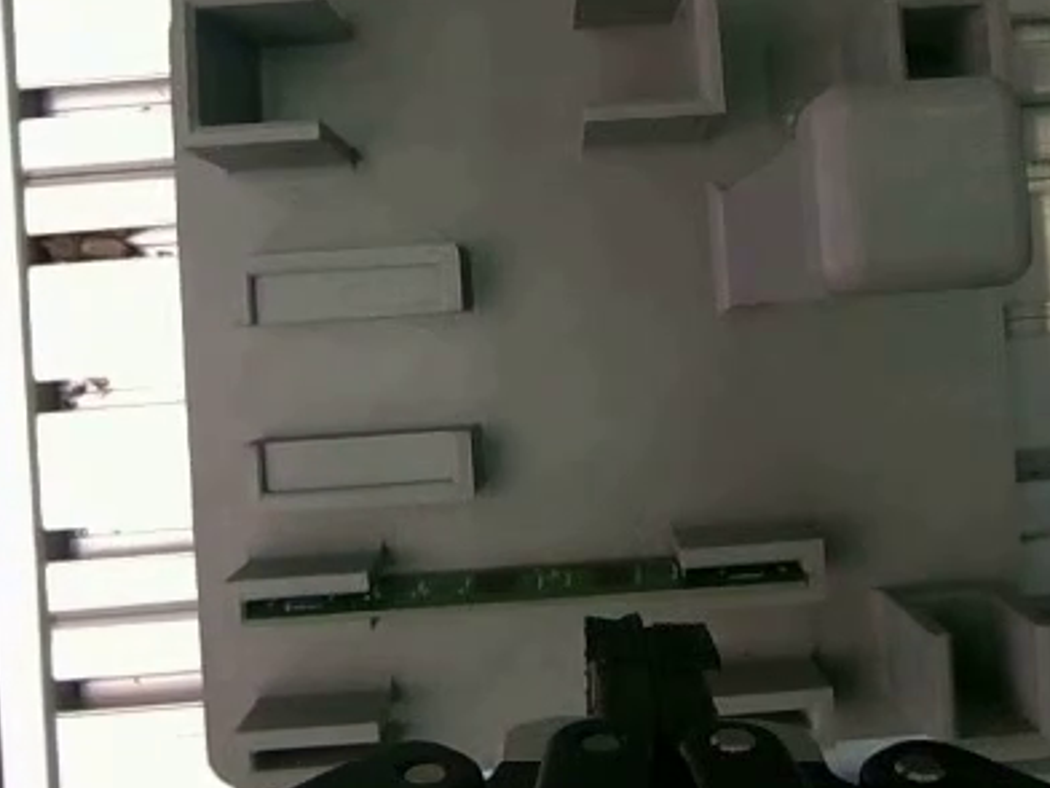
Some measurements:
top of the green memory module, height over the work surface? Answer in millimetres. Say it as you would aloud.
Twenty-one millimetres

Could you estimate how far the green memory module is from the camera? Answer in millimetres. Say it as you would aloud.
Two hundred sixty millimetres

